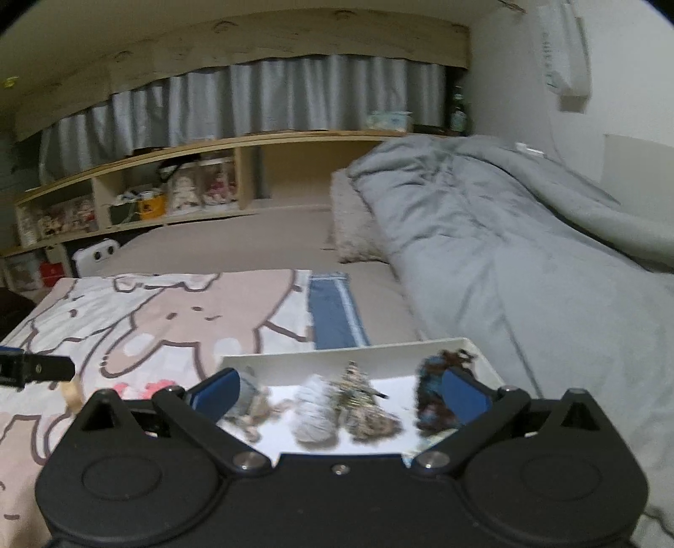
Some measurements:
the beige pillow at (349,227) range from camera: 81.8 cm
extra camera distance the wooden shelf at (168,189) compared to the white tray at (379,354): 74.3 cm
camera range to the grey duvet at (505,235): 49.0 cm
3D distance between the wooden shelf at (168,189) and the grey duvet at (505,235): 124.9 cm
depth order the spot at (329,408) vs the spot at (223,162) - farther: the spot at (223,162)
greater camera distance (the spot at (418,175), the spot at (535,509)): the spot at (418,175)
front-most of the spot at (520,118), the spot at (366,396): the spot at (366,396)
